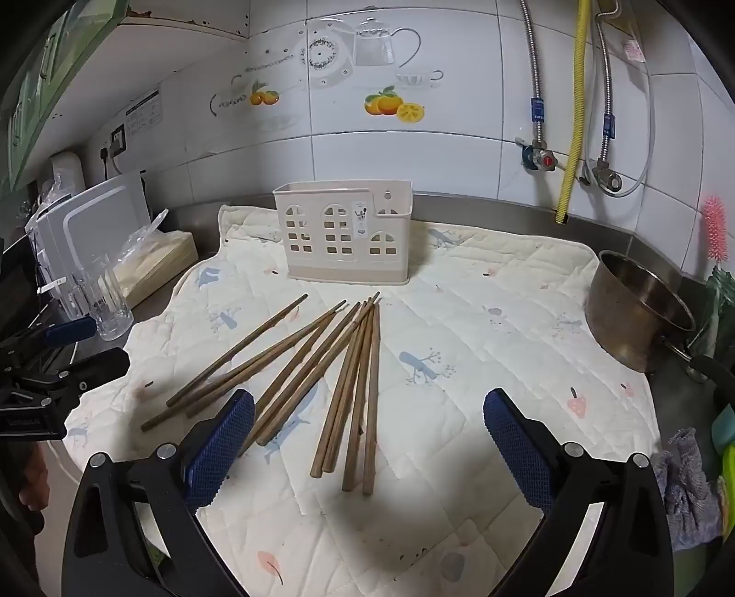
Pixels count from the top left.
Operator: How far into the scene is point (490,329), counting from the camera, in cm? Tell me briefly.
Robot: Point (490,329) sits 32.3 cm from the camera.
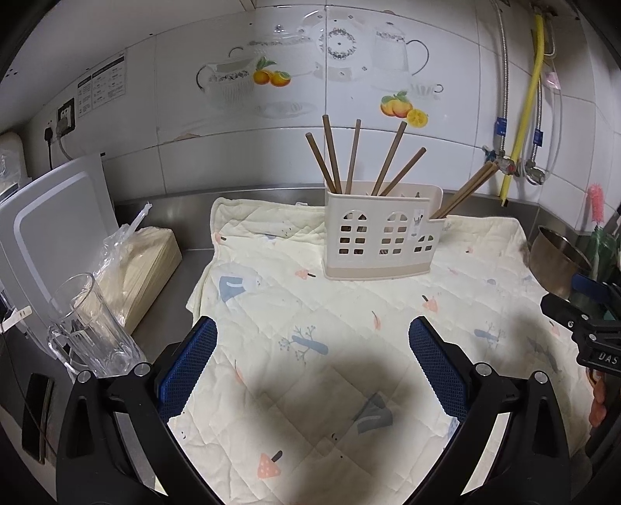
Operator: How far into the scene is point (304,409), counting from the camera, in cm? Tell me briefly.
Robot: Point (304,409) sits 20.4 cm from the camera.
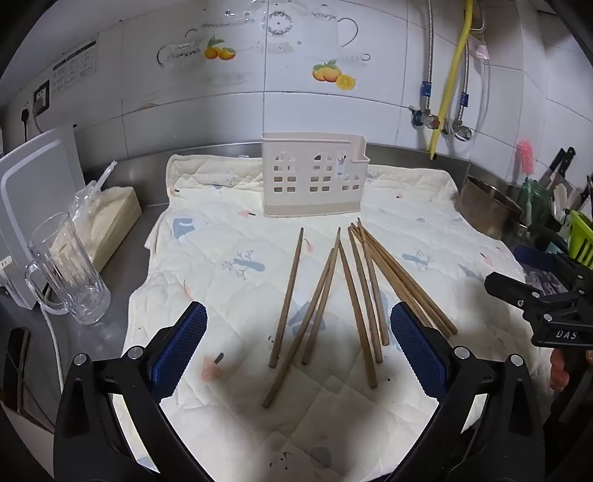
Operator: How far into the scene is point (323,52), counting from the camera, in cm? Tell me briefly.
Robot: Point (323,52) sits 36.2 cm from the camera.
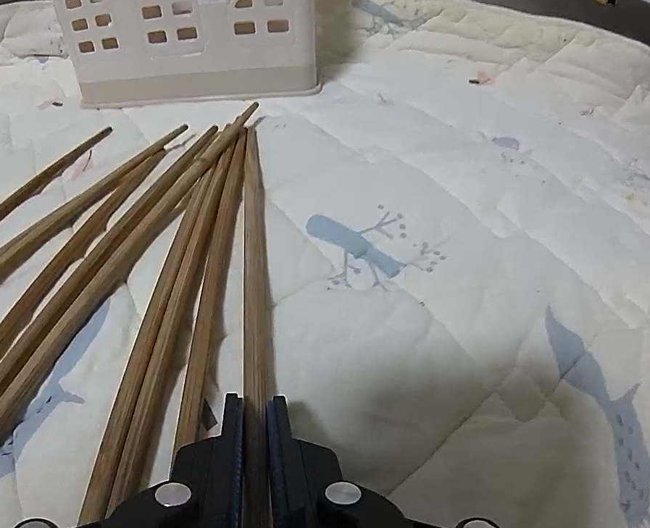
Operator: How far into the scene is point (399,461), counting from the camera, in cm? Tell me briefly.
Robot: Point (399,461) sits 12.2 cm from the camera.
